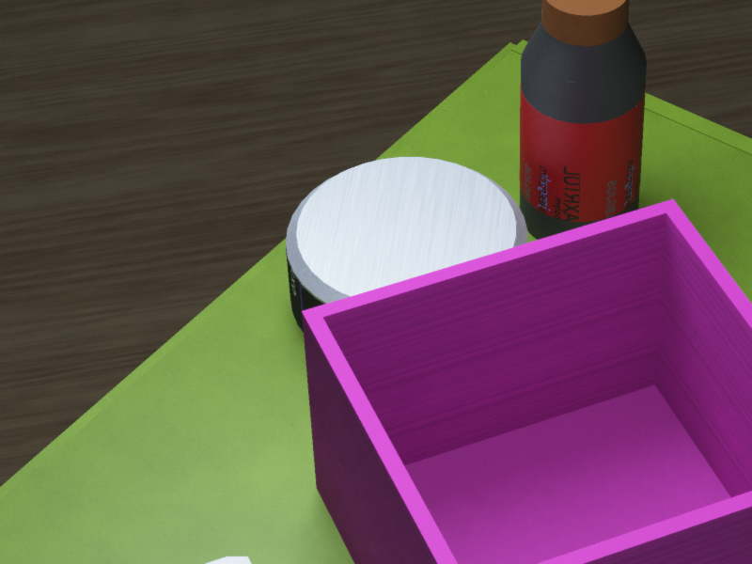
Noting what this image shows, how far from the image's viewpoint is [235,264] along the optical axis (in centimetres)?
247.3

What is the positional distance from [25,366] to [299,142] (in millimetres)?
437

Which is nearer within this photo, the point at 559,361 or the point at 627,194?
the point at 559,361

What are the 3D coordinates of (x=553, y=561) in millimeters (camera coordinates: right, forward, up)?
(49, 639, -77)

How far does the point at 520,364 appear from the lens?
761mm

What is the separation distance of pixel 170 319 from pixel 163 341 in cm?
3.3

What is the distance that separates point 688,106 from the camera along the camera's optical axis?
2.63 m

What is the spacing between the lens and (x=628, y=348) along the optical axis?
2.548 ft

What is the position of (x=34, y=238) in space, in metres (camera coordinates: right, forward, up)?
(-0.371, 2.515, 0.047)

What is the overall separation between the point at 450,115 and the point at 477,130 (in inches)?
0.55

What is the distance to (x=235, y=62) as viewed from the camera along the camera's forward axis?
272.4cm

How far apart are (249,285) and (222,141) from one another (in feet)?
5.87

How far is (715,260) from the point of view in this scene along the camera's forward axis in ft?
2.37

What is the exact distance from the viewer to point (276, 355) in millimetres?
816

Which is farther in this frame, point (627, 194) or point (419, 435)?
point (627, 194)

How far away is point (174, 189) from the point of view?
100.96 inches

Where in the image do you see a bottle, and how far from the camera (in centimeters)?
(580, 117), 80.4 centimeters
